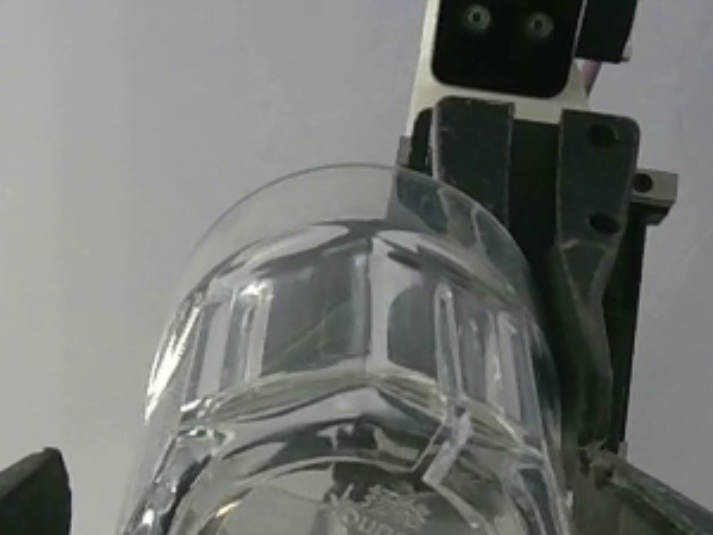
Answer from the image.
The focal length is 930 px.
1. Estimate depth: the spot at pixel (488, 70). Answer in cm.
Roughly 28.8 centimetres
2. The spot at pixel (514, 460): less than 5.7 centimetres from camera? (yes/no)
No
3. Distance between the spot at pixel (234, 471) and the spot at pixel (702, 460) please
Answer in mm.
Roughly 743 millimetres
